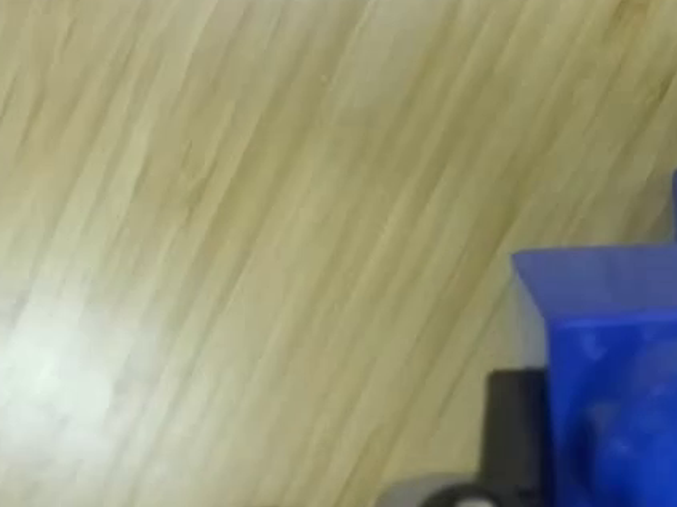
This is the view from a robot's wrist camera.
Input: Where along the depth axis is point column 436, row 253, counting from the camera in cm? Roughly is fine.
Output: 34
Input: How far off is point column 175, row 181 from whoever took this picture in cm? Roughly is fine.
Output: 34
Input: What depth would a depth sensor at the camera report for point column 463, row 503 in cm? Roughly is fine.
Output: 12
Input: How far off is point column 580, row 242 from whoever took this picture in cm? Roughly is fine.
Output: 33
